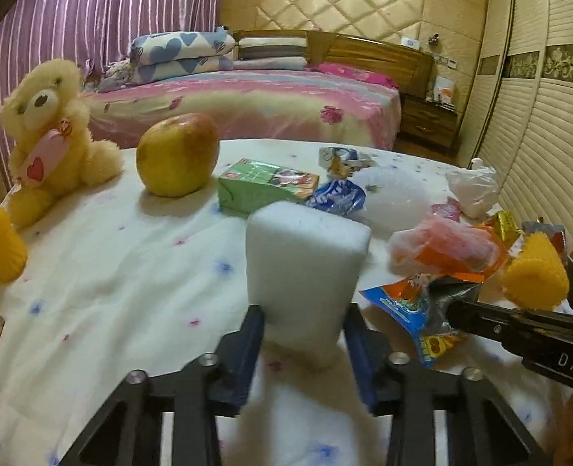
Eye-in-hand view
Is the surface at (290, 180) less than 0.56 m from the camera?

yes

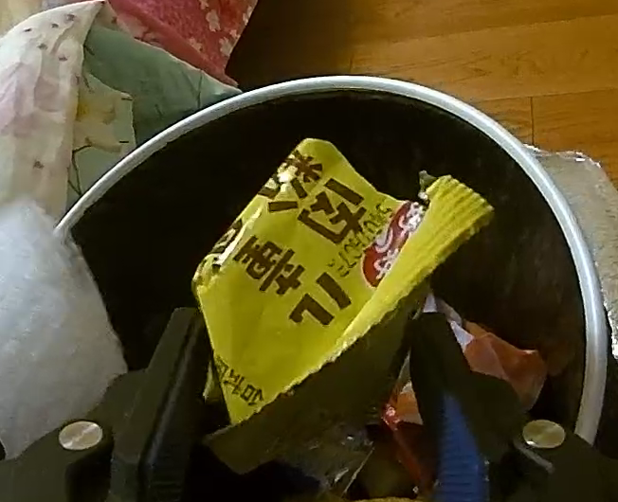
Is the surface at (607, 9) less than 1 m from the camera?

yes

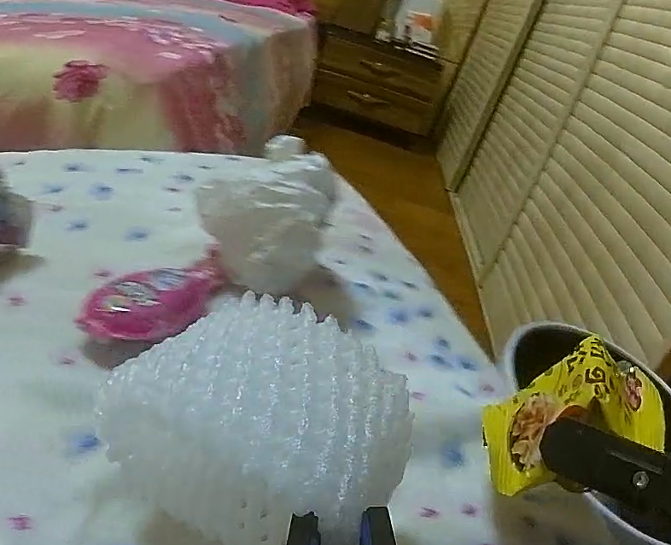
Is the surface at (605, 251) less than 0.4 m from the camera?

no

